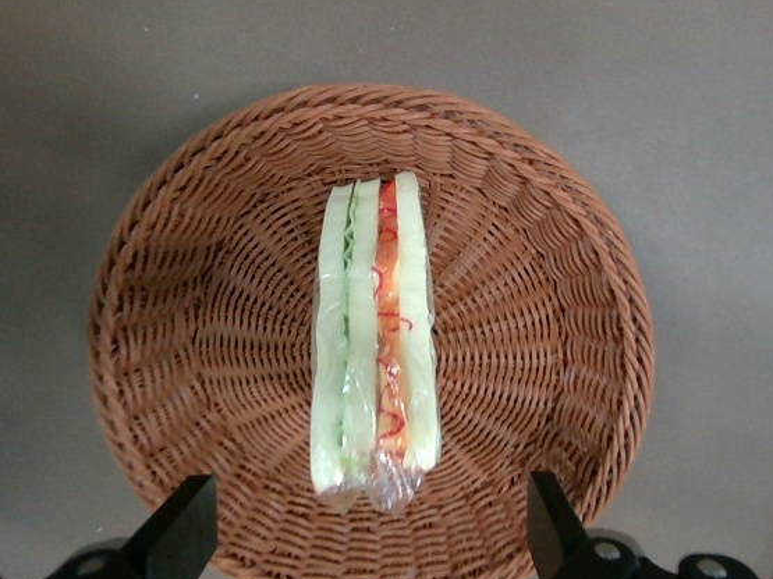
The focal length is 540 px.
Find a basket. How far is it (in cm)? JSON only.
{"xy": [209, 277], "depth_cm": 30.7}
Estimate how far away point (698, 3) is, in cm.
29.5
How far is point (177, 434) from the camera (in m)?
0.30
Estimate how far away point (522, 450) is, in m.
0.33
